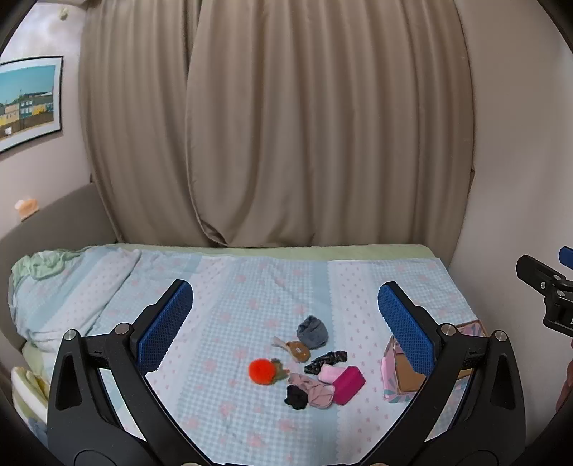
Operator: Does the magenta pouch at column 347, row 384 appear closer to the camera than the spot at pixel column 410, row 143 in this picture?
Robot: yes
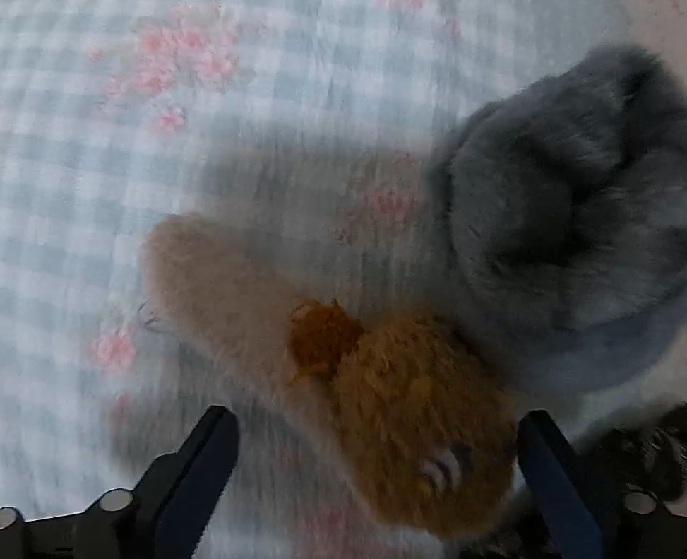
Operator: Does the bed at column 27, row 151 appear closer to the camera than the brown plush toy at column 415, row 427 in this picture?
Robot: no
